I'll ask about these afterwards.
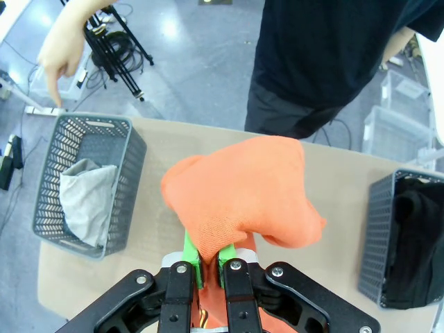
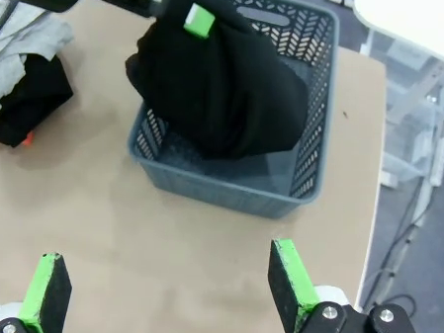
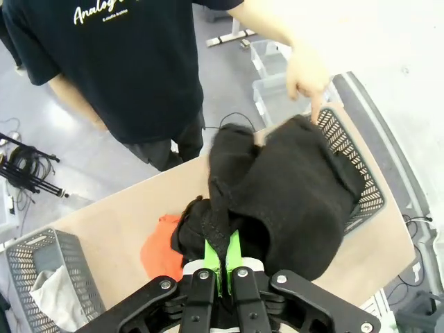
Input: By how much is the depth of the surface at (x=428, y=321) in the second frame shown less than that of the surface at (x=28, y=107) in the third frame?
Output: 51.8 centimetres
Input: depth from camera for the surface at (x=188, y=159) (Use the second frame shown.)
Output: 52.2 centimetres
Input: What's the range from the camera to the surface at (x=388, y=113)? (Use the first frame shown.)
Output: 134.9 centimetres
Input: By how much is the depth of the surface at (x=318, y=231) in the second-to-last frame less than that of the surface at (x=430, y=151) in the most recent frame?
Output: 81.0 centimetres
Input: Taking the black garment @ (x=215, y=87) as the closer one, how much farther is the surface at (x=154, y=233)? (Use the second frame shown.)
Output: 12.4 centimetres
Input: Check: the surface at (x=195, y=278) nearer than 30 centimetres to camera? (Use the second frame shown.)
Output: no
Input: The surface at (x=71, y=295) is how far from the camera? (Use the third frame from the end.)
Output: 54.8 centimetres
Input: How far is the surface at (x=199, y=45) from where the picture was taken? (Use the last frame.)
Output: 194.7 centimetres
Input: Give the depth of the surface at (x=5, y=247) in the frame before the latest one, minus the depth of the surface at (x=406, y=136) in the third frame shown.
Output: -103.5 centimetres
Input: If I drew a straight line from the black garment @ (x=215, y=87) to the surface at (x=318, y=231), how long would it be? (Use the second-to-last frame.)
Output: 26.4 centimetres
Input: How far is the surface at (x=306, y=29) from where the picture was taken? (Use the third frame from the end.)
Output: 40.6 centimetres
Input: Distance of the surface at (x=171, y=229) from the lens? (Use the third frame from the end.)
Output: 57.0 centimetres
